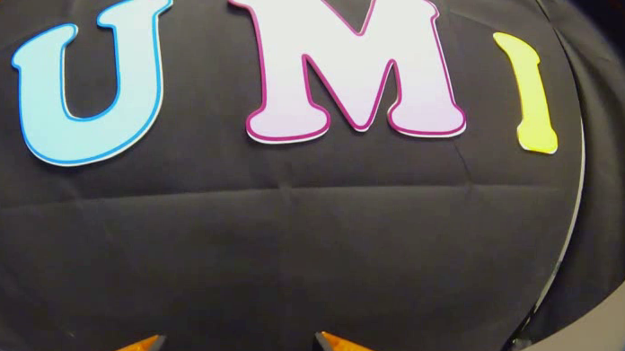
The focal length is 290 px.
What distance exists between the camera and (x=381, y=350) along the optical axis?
1.568ft

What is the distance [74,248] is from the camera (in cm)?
35.8

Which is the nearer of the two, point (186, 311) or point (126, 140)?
point (126, 140)

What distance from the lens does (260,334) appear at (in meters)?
0.433

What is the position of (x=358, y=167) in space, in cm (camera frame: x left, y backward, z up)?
(-6.8, -42.6, 1.5)

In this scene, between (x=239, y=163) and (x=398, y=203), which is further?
(x=398, y=203)

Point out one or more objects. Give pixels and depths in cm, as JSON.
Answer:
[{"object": "black cloth wall", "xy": [234, 244], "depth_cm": 40.8}]

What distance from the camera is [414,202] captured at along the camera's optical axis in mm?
447

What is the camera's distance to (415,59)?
422 mm

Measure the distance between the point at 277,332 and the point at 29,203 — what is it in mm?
524

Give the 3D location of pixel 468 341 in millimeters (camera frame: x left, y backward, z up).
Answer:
(-405, -519, -409)

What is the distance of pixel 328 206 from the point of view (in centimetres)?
42.4

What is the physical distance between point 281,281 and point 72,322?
1.462 feet

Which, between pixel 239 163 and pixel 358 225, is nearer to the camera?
pixel 239 163

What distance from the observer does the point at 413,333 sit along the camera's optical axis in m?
0.485

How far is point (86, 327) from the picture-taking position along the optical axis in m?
0.370

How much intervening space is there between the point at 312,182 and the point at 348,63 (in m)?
0.210

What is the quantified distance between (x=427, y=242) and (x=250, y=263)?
0.295 metres
